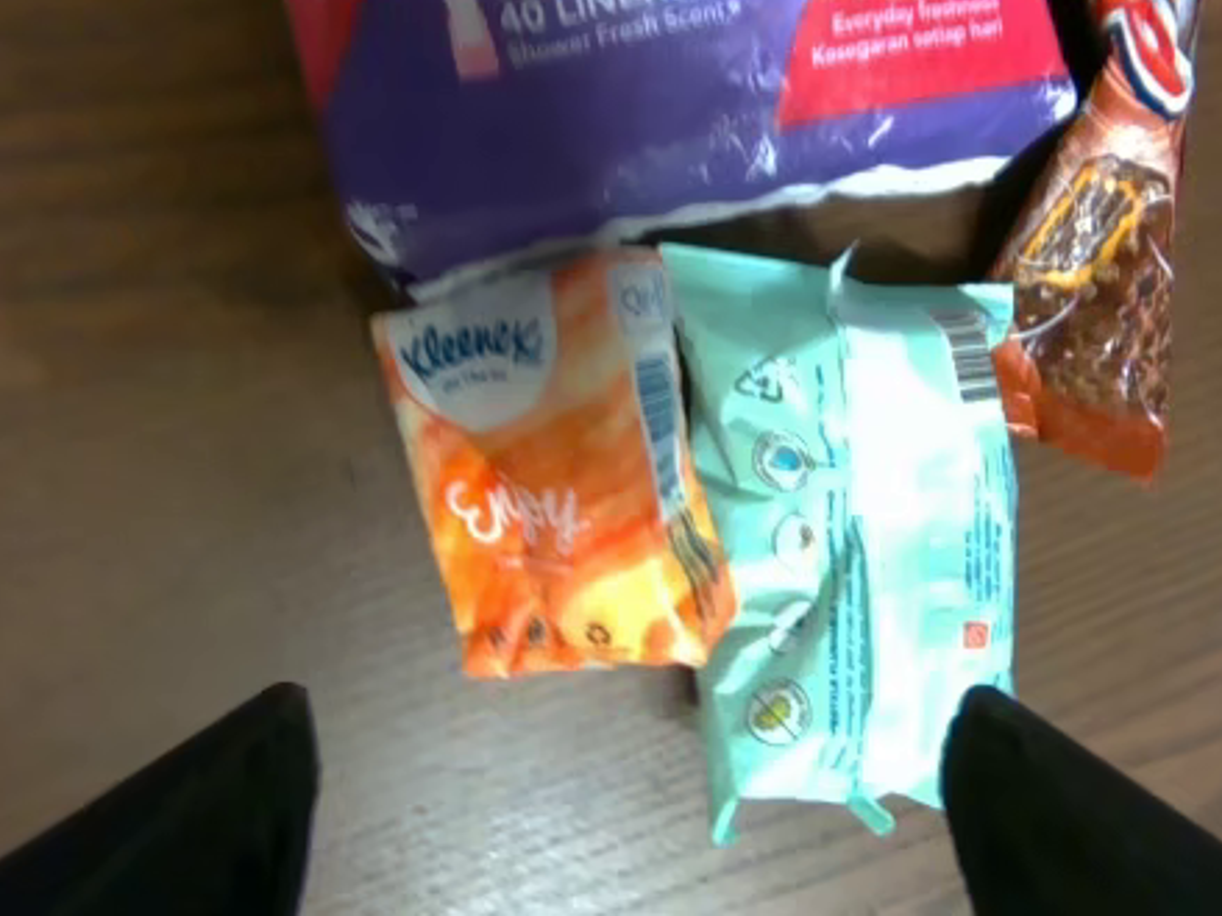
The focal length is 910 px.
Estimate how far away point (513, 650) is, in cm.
17.2
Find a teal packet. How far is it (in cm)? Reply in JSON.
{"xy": [850, 430], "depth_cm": 17.5}
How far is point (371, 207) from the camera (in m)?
0.14
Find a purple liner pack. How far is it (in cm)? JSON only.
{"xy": [597, 76], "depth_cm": 14.1}
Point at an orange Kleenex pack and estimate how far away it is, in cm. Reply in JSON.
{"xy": [527, 363], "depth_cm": 15.5}
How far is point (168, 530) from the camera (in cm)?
18.3
